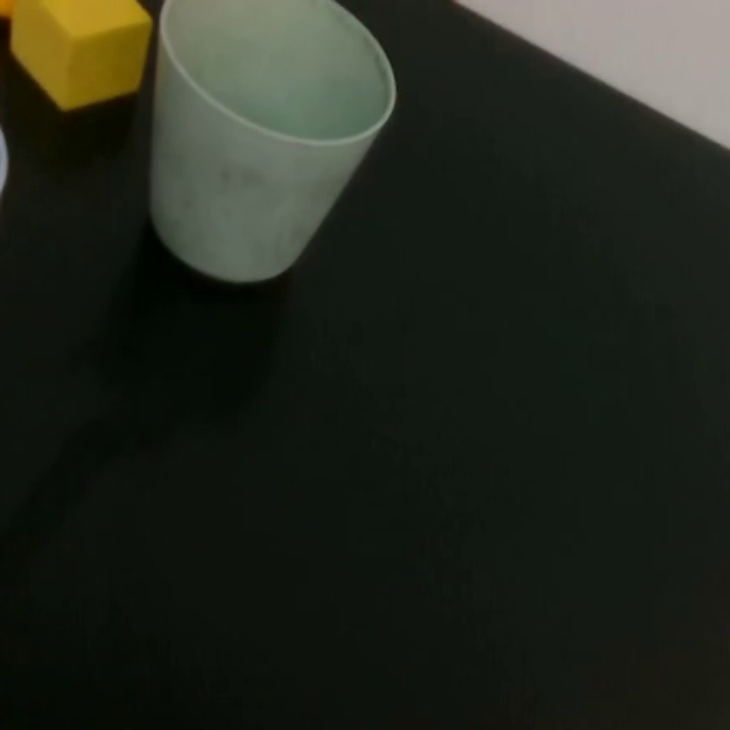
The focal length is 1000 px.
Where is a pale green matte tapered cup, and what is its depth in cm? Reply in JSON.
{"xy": [264, 133], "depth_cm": 31.6}
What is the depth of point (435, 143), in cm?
49.2
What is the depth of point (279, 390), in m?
0.369
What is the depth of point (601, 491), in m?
0.409
